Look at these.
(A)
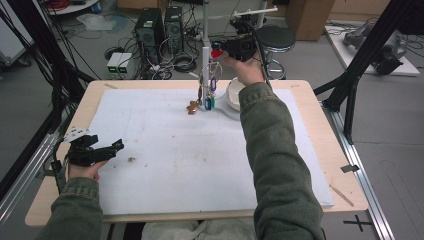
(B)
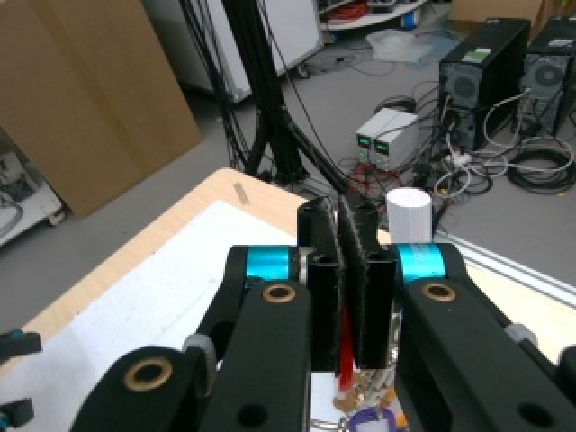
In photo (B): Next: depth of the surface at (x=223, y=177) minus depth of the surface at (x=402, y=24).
-1.74 m
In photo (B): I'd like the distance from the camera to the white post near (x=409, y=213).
0.17 m
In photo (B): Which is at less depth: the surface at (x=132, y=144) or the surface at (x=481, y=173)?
the surface at (x=481, y=173)
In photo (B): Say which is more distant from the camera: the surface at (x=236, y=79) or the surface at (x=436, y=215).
the surface at (x=236, y=79)
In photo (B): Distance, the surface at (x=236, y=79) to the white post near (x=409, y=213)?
2.05 m
